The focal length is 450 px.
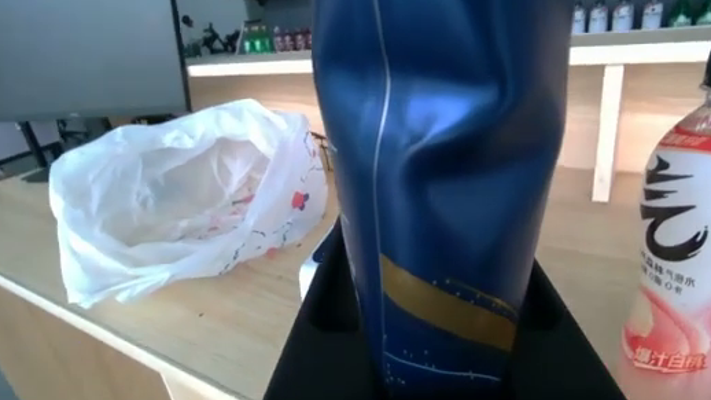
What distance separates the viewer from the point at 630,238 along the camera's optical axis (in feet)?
1.43

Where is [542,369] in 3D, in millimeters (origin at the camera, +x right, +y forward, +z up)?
(30, 69, -27)

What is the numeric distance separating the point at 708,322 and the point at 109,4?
0.99 metres

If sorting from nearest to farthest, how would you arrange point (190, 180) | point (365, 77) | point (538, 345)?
point (365, 77) → point (538, 345) → point (190, 180)

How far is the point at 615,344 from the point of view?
1.029ft

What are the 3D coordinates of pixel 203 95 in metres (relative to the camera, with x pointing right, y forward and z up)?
(-0.323, 0.992, 0.223)

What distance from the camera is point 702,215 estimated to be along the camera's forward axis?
0.643 feet

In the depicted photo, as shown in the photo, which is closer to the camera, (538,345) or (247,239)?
(538,345)

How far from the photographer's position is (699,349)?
0.21 meters

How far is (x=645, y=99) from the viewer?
1.670 feet

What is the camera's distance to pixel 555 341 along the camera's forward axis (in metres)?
0.07

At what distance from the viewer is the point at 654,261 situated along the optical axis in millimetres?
223

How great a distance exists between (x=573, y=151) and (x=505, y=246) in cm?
61.8

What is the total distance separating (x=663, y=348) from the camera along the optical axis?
0.755ft

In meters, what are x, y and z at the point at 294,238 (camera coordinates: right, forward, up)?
(-0.071, 0.532, -0.046)

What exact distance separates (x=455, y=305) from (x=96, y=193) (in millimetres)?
560

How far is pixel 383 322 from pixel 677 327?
0.23 metres

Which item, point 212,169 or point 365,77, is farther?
point 212,169

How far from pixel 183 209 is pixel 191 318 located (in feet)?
0.84

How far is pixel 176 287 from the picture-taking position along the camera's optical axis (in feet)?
1.57

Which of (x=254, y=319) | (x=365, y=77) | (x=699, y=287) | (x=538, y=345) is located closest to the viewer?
(x=365, y=77)

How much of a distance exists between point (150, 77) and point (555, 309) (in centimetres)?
91.5

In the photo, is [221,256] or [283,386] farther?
[221,256]
